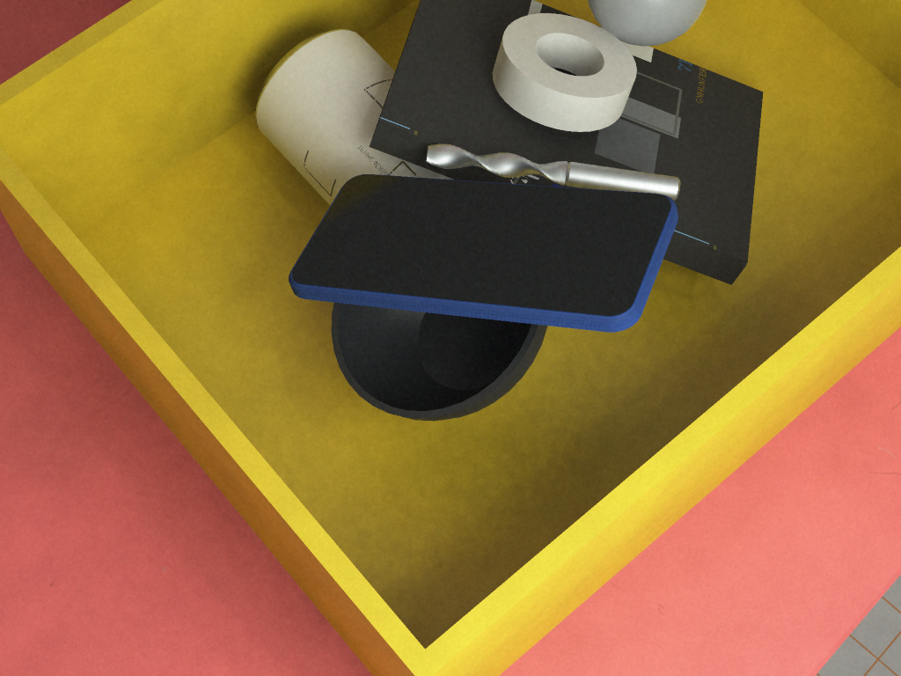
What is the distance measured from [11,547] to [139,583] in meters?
0.060

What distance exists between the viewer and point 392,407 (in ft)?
1.937

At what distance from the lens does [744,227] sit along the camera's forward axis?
65.7 centimetres

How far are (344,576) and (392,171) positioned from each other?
0.205 meters

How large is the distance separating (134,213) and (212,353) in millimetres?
86

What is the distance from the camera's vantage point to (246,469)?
53.2 cm

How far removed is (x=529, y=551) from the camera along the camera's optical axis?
0.640 m

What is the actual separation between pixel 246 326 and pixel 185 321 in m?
0.029

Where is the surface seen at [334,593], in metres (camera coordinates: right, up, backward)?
(-0.043, -0.095, -0.542)

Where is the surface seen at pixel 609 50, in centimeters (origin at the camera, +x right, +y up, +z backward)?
(7.2, 13.1, -66.2)

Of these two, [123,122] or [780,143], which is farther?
[780,143]

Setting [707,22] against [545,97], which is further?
[707,22]

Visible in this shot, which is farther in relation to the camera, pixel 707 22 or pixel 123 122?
pixel 707 22

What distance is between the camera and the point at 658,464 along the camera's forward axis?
21.00 inches

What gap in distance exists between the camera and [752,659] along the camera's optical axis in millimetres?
624

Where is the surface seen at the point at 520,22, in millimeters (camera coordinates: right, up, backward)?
(32, 143, -662)

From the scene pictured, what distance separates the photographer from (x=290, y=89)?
666mm

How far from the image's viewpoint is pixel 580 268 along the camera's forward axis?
1.804 feet

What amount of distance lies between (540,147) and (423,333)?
0.321 ft

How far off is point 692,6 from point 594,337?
0.157 m

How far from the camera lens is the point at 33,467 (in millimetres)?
658
